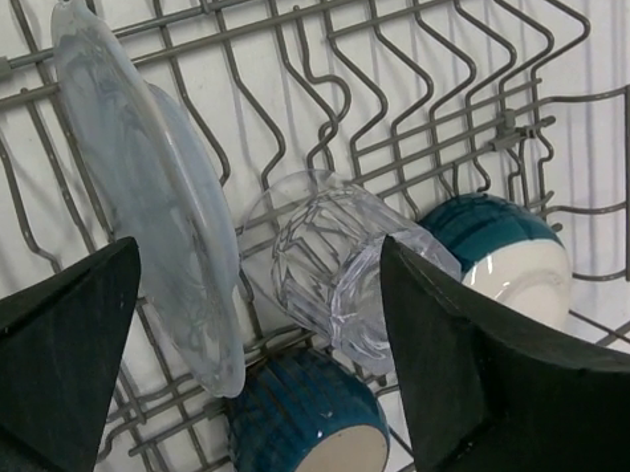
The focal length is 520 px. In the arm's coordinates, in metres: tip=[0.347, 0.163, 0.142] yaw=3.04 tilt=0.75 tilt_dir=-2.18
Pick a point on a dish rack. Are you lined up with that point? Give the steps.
Dish rack: at (399, 66)
Going straight down, the gripper lands at: (162, 167)
Offset right in the picture ≈ 0.142 m
Offset up in the picture ≈ 0.049 m
Picture right, in the arm's axes = (cos(yaw), sin(yaw)) = (cos(3.04), sin(3.04)) = (-0.995, 0.101)
Picture up, in the arm's axes = (-sin(yaw), cos(yaw)) = (-0.101, -0.995)
Move = offset right × picture right + offset up × picture up = 0.142 × (-0.995, 0.101) + 0.049 × (-0.101, -0.995) = (-0.146, -0.034) m
New position = tip + move = (0.347, 0.163) + (-0.146, -0.034) = (0.201, 0.129) m
Distance to move = √((-0.146)² + (-0.034)²) = 0.150 m
Lined up (within 0.02 m)? 0.150 ≥ 0.02, so no
